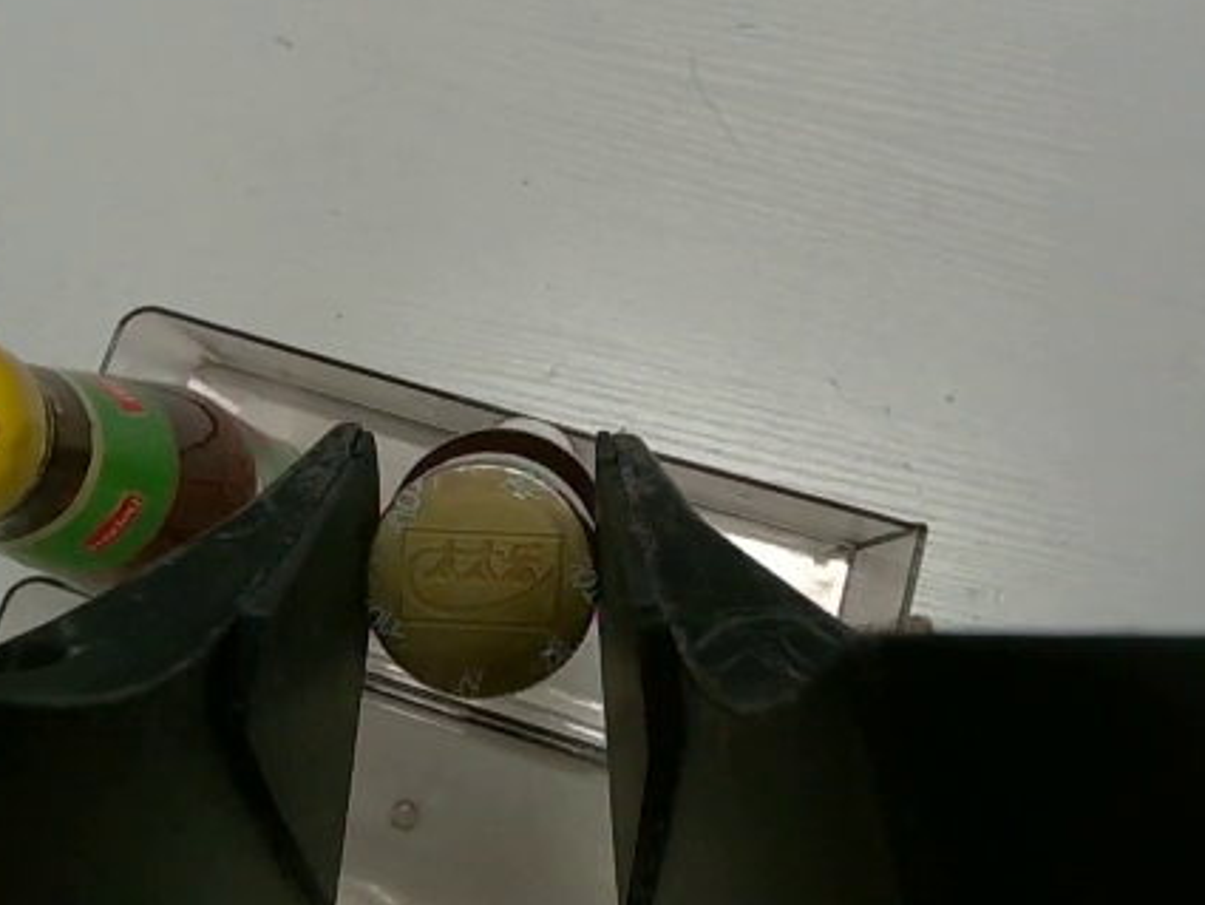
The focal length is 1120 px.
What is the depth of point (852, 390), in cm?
35.9
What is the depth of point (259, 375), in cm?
36.7
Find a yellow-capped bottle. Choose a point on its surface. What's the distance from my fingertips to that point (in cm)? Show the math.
Where the fingertips would meet: pixel (488, 454), depth ≈ 14.9 cm
Yellow-capped bottle: pixel (75, 472), depth ≈ 19.8 cm
Ahead = object depth − fingertip depth = 19.8 − 14.9 = 4.9 cm
Right of the fingertips ≈ -7.5 cm
Down from the fingertips ≈ 0.9 cm
Total distance = √(ahead² + right² + down²) = √(4.9² + (-7.5)² + 0.9²) = 9.0 cm
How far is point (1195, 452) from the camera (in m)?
0.350
